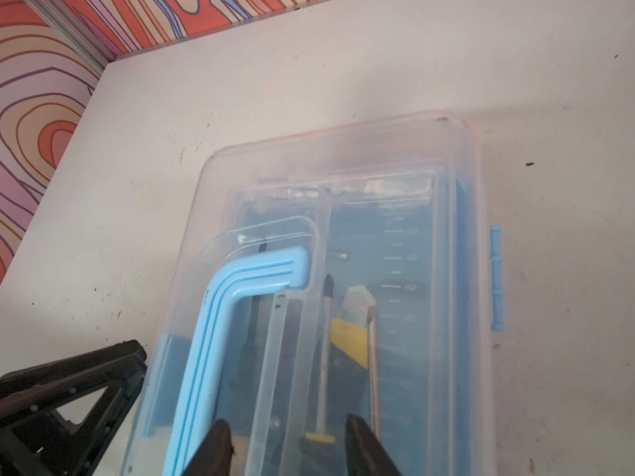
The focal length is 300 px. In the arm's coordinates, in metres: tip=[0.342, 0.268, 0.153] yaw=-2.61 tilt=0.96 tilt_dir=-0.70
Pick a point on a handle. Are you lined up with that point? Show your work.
Handle: pixel (265, 273)
Where the gripper would land if lowered straight down: (365, 417)
Gap right in the picture: about -0.014 m
Gap up in the picture: about 0.058 m
Picture right, in the arm's axes = (cos(yaw), sin(yaw)) = (cos(-2.61), sin(-2.61)) = (-0.862, -0.507)
Picture up, in the arm's axes = (-sin(yaw), cos(yaw)) = (0.507, -0.862)
Move = gap right * picture right + gap up * picture up = -0.014 * (-0.862, -0.507) + 0.058 * (0.507, -0.862) = (0.041, -0.043) m
Target = tip + move = (0.342, 0.268) + (0.041, -0.043) = (0.383, 0.225) m
Length of the move = sqrt(0.041^2 + (-0.043)^2) = 0.059 m
Lined up (within 0.02 m)? 0.059 >= 0.02, so no
